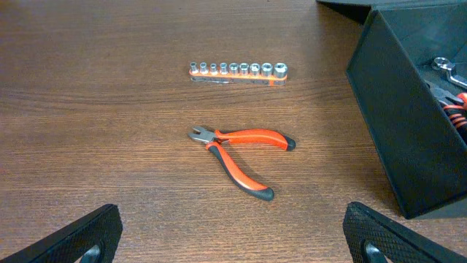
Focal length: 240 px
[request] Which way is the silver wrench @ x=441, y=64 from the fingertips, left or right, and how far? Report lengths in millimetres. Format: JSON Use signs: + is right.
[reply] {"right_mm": 243}
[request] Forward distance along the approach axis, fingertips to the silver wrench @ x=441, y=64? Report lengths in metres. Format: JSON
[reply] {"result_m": 0.210}
